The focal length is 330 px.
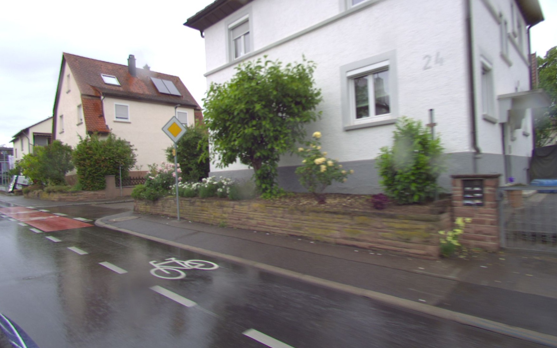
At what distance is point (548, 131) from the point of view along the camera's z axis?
16.8 m

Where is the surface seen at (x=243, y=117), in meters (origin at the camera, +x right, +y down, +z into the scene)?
(-0.85, -1.32, 7.96)

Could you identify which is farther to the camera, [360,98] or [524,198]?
[360,98]

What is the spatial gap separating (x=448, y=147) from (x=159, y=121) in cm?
2460

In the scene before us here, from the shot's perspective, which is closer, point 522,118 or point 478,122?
point 478,122

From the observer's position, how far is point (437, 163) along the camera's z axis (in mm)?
5792

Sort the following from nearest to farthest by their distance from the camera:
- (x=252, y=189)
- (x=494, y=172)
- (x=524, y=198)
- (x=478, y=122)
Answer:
(x=524, y=198) < (x=494, y=172) < (x=478, y=122) < (x=252, y=189)

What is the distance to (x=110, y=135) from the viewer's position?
78.6 ft

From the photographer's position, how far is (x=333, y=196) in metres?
7.63

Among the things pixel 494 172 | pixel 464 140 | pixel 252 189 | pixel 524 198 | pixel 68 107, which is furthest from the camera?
pixel 68 107

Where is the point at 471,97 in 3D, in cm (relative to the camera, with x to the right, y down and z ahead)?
(392, -151, 667)

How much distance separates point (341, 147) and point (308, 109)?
50.9 inches

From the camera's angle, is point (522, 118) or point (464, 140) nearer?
point (464, 140)

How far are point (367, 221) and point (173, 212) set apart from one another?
6.72 metres

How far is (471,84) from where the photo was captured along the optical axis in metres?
6.68

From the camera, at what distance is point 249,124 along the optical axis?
8079mm

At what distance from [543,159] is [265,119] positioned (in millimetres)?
10513

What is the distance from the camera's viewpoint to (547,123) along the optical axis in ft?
52.4

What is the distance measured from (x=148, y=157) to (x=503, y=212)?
24920mm

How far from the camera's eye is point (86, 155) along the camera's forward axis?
19.9 metres

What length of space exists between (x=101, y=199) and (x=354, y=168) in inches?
692

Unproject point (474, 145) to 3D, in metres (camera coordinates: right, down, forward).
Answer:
(4.06, -0.57, 6.82)

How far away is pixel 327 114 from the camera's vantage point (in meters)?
8.94
